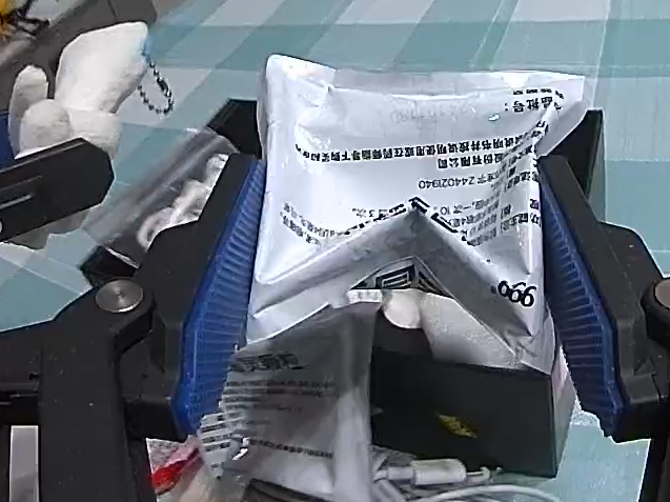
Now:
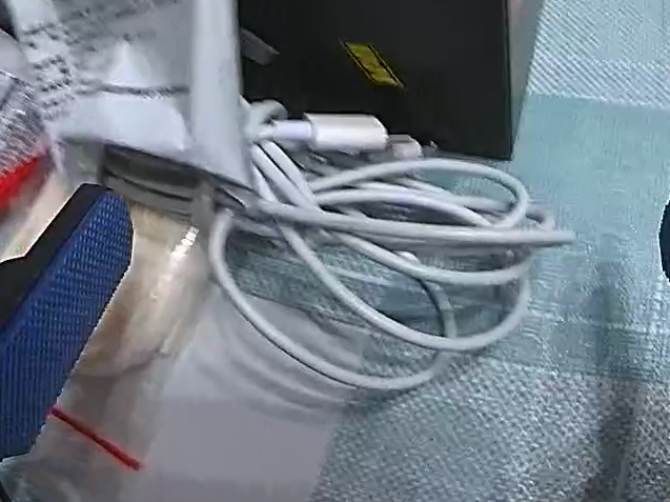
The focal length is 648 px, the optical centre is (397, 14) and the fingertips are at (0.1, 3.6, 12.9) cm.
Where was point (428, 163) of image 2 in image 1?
[495, 487]
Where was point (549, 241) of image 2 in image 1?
out of view
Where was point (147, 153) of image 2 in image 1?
[299, 492]
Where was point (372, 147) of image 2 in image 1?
[456, 481]
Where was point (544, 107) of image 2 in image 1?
[581, 435]
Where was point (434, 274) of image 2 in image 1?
out of view
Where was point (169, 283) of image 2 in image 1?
out of view
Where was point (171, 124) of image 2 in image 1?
[318, 476]
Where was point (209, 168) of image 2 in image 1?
out of view
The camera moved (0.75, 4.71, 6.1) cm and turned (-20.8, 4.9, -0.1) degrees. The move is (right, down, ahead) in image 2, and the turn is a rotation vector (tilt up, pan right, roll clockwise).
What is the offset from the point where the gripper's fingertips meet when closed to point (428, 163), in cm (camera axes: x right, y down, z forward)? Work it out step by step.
Same point in image 1: (495, 487)
Lens distortion: too large to triangulate
Depth ~ 15.1 cm
Right of the camera = (x - centre x) * depth / focal length = (428 - 397) * 15.1 / 648 = 0.7 cm
Down from the camera = (y - centre y) * depth / focal length = (163 - 14) * 15.1 / 648 = 3.5 cm
From the fingertips = (right, down, depth) - fingertips = (0.7, 3.5, 15.1) - (0.1, 3.6, 12.9) = (0.6, -0.1, 2.2) cm
Between the fingers? no
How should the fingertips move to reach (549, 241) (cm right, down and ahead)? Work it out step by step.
Same point in image 1: out of view, so can't triangulate
Depth ~ 11.5 cm
Right of the camera ~ 2.9 cm
Down from the camera ~ 4.3 cm
From the fingertips = (right, down, depth) - fingertips = (2.9, 4.3, 11.5) - (0.1, 3.6, 12.9) = (2.8, 0.7, -1.4) cm
Between the fingers? maybe
